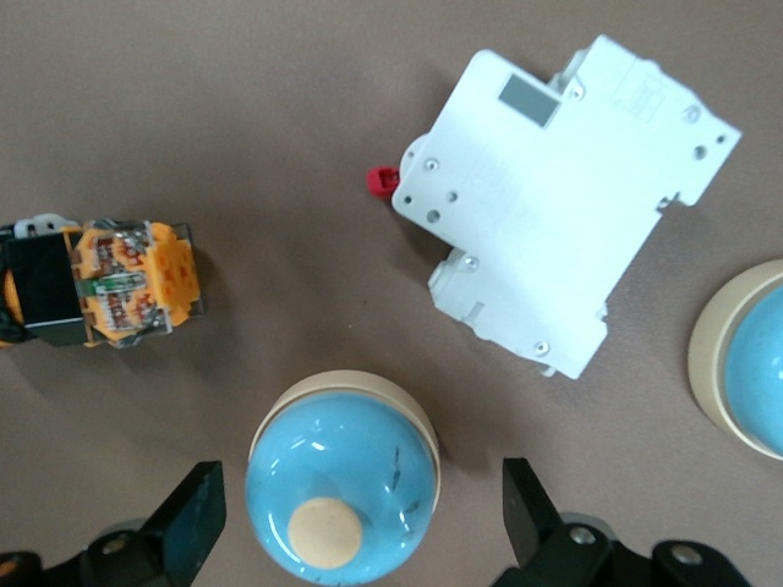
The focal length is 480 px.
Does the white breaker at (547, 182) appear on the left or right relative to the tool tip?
Right.
